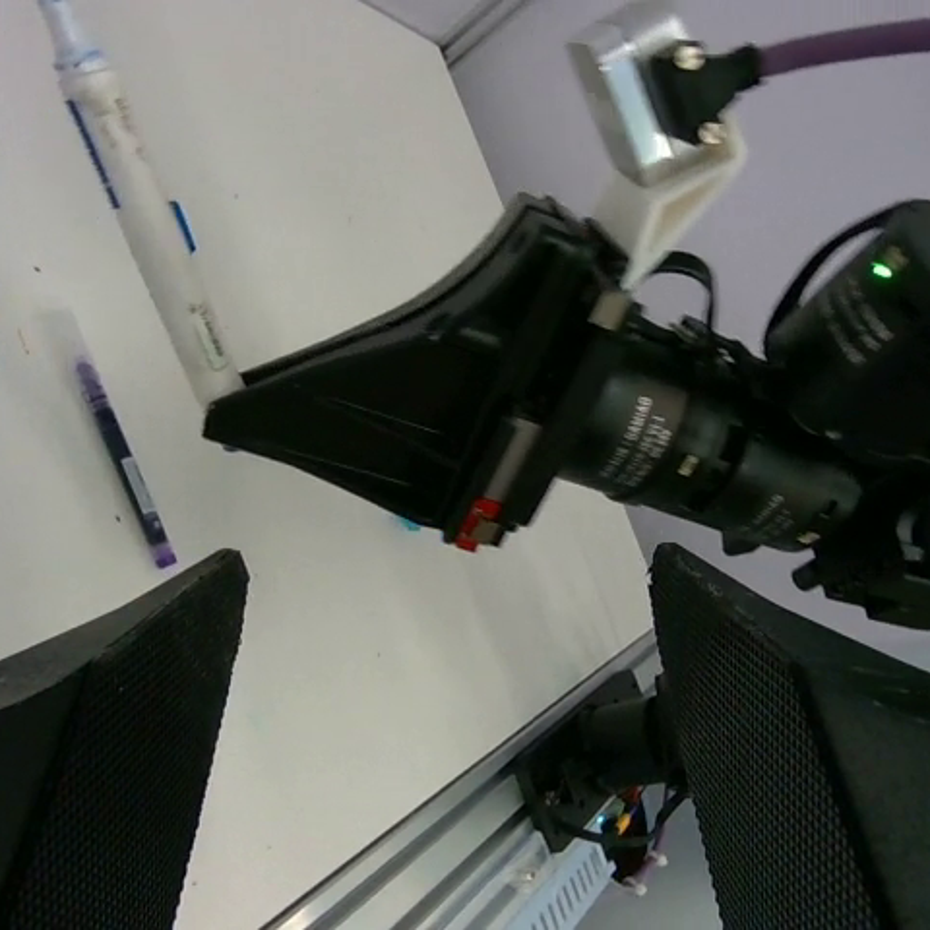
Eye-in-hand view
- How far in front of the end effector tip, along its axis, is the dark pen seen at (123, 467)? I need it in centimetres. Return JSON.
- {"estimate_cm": 16.1}
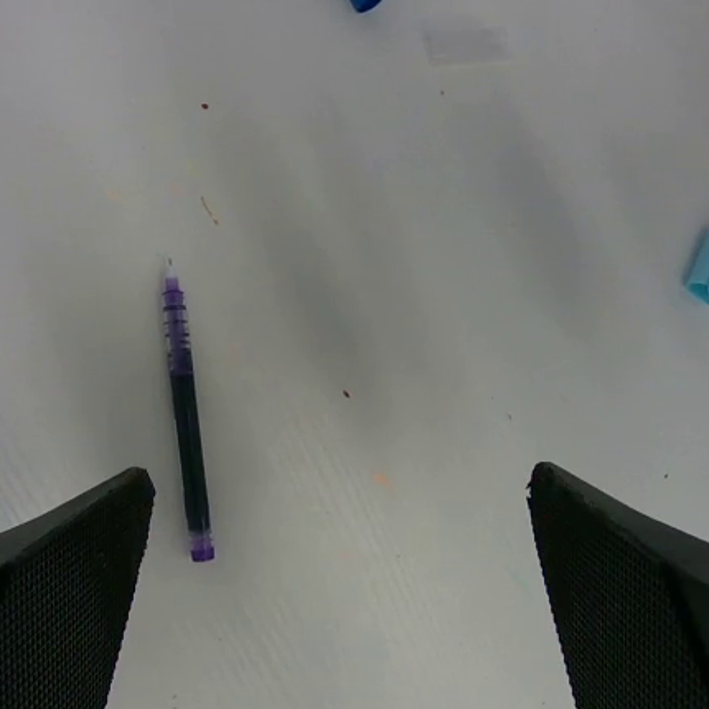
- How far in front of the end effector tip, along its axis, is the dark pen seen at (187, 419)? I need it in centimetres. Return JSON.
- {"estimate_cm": 8.2}
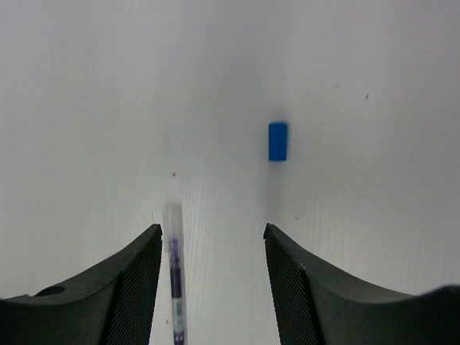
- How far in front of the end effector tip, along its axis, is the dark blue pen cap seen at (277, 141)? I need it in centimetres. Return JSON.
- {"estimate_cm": 10.9}
